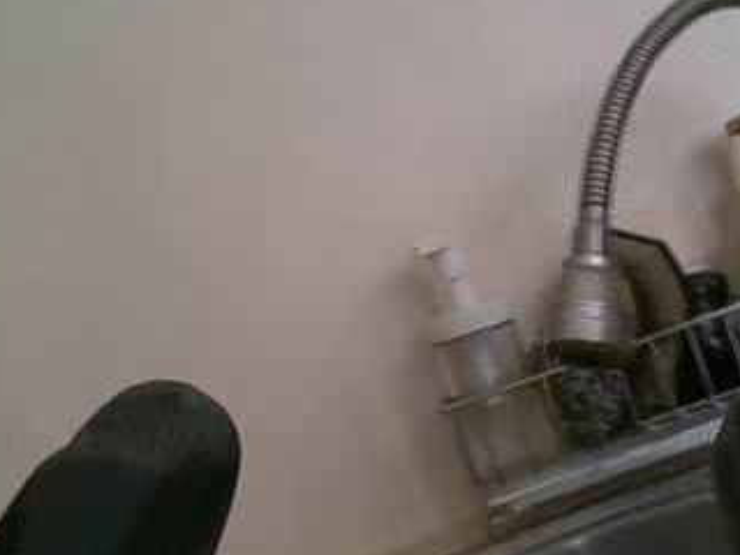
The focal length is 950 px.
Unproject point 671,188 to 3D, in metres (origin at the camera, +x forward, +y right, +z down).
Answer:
(0.602, 0.195, -0.057)

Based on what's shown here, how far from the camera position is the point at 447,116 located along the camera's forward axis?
24.68 inches

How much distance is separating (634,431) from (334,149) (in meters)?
0.268

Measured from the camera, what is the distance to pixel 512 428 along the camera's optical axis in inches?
22.23

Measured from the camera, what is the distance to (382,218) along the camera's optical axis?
2.060 ft

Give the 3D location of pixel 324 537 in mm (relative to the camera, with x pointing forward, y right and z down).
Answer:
(623, -30, 174)

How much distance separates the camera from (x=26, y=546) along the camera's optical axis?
0.069 meters

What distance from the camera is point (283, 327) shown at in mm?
633

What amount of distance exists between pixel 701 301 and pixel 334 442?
0.252 metres

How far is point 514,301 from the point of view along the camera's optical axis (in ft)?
2.000

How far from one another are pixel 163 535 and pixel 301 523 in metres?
0.566

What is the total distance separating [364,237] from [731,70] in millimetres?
262

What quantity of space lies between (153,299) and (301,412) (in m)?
0.127

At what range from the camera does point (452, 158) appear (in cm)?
62.4

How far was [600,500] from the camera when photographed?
530 mm

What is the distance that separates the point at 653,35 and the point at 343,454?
1.083ft

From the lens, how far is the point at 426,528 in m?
0.615

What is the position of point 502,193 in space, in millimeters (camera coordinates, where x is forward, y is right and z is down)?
(616, 87, -55)
